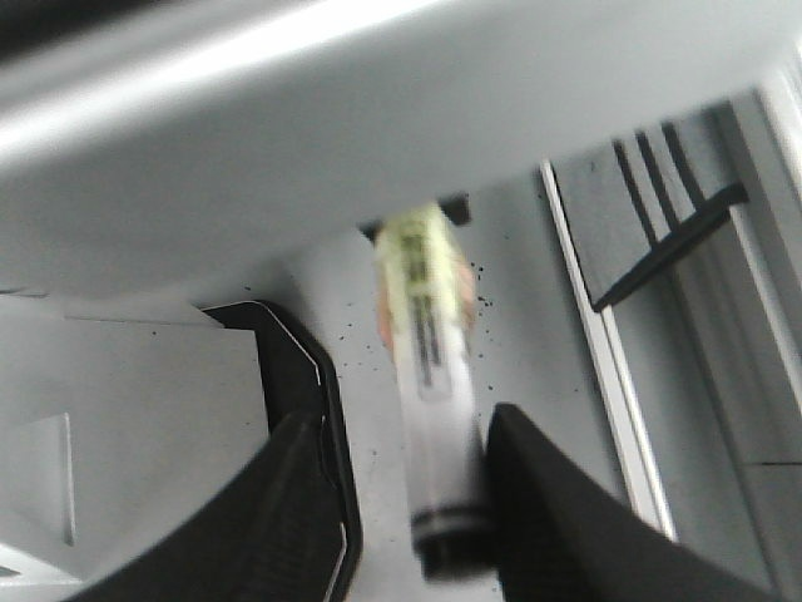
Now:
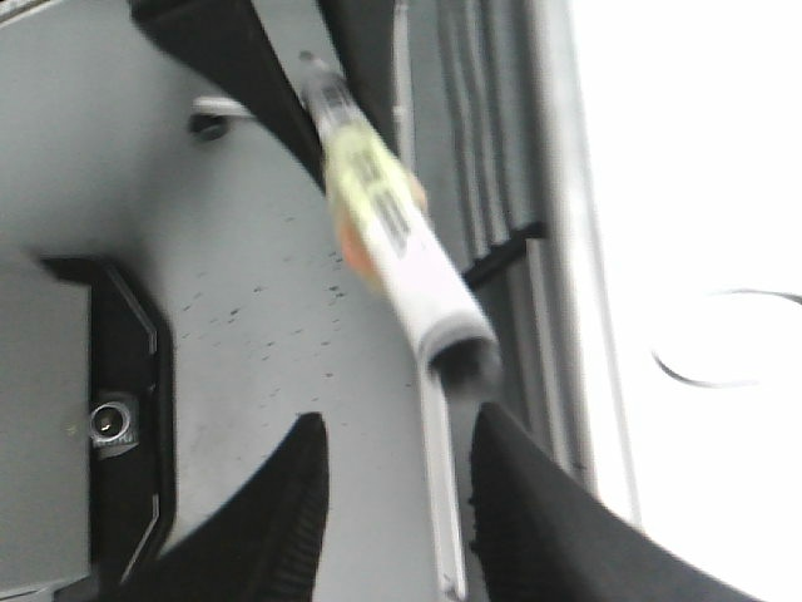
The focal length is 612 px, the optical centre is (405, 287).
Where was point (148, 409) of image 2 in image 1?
[324, 440]
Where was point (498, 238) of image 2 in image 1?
[683, 213]
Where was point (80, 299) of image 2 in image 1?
[247, 343]
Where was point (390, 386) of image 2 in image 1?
[555, 390]
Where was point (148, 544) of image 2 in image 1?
[344, 574]
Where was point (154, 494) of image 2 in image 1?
[341, 523]
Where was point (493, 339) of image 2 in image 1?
moved
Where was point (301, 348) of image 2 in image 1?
hidden
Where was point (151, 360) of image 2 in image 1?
[319, 391]
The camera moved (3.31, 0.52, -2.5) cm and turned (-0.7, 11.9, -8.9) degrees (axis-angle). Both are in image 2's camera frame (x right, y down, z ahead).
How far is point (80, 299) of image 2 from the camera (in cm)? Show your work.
Same point in image 1: (247, 343)
Lens distortion: small
With the camera's turn undone = (247, 343) rotated by (0.7, -11.9, 8.9) degrees = (95, 302)
Parallax in x = 95 - 80 = 15 px
Pixels from centre = 95 - 405 = -310 px
Depth = (focal length * move right - pixels from centre * move ahead) / parallax = (612 * 3.31 - (-310) * (-2.5)) / 15 = (2025.72 - 775) / 15 = 1250.72 / 15 = 83.4 cm
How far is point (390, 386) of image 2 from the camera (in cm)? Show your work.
Same point in image 1: (555, 390)
Lens distortion: small
With the camera's turn undone = (555, 390) rotated by (0.7, -11.9, 8.9) degrees = (409, 391)
Parallax in x = 409 - 390 = 19 px
Pixels from centre = 409 - 405 = 4 px
Depth = (focal length * move right - pixels from centre * move ahead) / parallax = (612 * 3.31 - 4 * (-2.5)) / 19 = (2025.72 - (-10)) / 19 = 2035.72 / 19 = 107.1 cm
